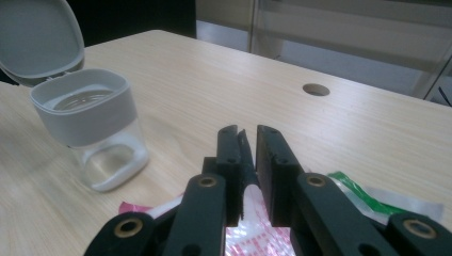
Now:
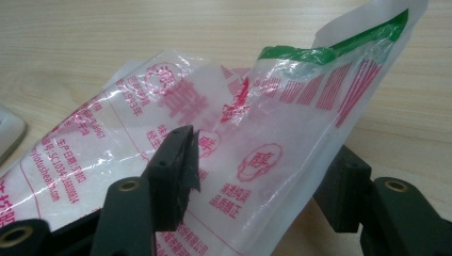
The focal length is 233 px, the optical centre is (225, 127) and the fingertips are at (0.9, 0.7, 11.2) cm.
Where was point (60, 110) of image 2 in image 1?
[172, 155]
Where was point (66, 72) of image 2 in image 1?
[176, 127]
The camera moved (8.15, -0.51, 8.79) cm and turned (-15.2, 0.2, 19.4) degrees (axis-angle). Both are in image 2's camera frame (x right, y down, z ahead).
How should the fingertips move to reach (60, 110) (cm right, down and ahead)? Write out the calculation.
Same point in image 1: (172, 155)
Lens distortion: small
Corrected for the turn = (172, 155) rotated by (15.2, -0.2, -19.4) degrees = (173, 110)
Disparity in x = 173 − 60 = 113 px
Pixels from centre = 173 − 225 = -52 px
Depth = (focal length × move right − pixels from centre × move ahead) / disparity = (233 × 8.15 − (-52) × 8.79) / 113 = (1898.95 − (-457.08)) / 113 = 2356.03 / 113 = 20.8 cm
Right of the camera ≈ -14.9 cm
Down from the camera ≈ -1.6 cm
From the fingertips = (right, down, depth) − fingertips = (-14.9, -1.6, 20.8) − (0.9, 0.7, 11.2) = (-15.8, -2.3, 9.6) cm
Between the fingers? no
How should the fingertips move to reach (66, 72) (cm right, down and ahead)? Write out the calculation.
Same point in image 1: (176, 127)
Lens distortion: small
Corrected for the turn = (176, 127) rotated by (15.2, -0.2, -19.4) degrees = (166, 82)
Disparity in x = 166 − 66 = 100 px
Pixels from centre = 166 − 225 = -59 px
Depth = (focal length × move right − pixels from centre × move ahead) / disparity = (233 × 8.15 − (-59) × 8.79) / 100 = (1898.95 − (-518.61)) / 100 = 2417.56 / 100 = 24.2 cm
Right of the camera ≈ -16.7 cm
Down from the camera ≈ -5.9 cm
From the fingertips = (right, down, depth) − fingertips = (-16.7, -5.9, 24.2) − (0.9, 0.7, 11.2) = (-17.6, -6.6, 13.0) cm
Between the fingers? no
